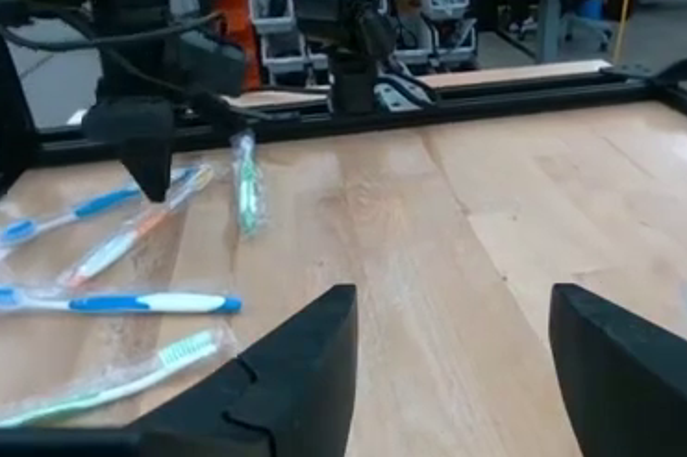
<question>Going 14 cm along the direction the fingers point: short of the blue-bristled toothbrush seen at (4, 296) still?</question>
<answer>yes</answer>
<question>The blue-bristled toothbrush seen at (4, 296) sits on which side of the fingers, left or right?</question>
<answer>Confirmed: left.</answer>
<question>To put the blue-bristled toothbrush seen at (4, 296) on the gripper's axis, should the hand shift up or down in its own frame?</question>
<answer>It's down in the gripper's frame.</answer>
